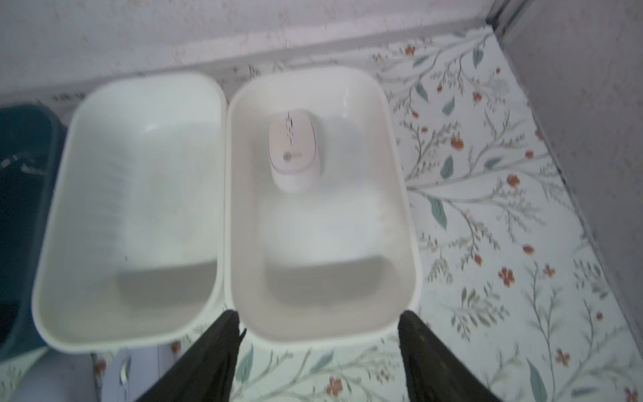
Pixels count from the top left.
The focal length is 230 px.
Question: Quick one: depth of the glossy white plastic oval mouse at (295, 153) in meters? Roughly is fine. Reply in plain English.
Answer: The glossy white plastic oval mouse at (295, 153) sits about 0.25 m away.

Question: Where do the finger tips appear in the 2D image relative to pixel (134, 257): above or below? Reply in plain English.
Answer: The finger tips appear below pixel (134, 257) in the 2D image.

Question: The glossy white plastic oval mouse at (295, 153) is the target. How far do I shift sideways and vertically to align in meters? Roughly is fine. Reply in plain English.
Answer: You'd go 0.03 m to the left and 0.02 m up.

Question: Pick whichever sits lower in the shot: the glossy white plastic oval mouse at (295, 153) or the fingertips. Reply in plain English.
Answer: In the shot, the fingertips appear lower than the glossy white plastic oval mouse at (295, 153).

